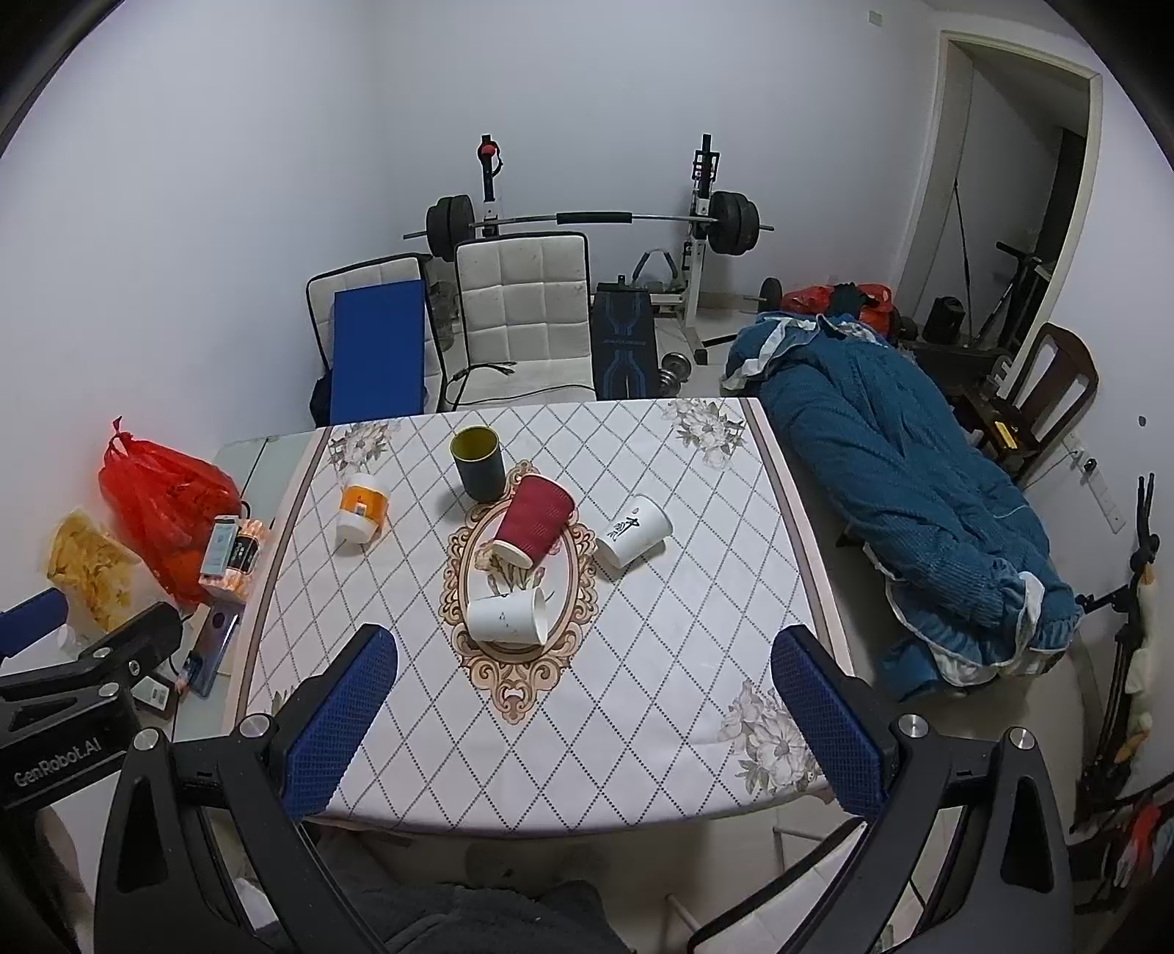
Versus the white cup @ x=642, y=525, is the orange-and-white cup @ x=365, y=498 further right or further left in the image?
left
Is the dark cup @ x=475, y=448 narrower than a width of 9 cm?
Yep.
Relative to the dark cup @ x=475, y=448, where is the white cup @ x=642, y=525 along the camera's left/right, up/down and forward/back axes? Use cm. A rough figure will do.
24 to the right, 11 down, 6 back
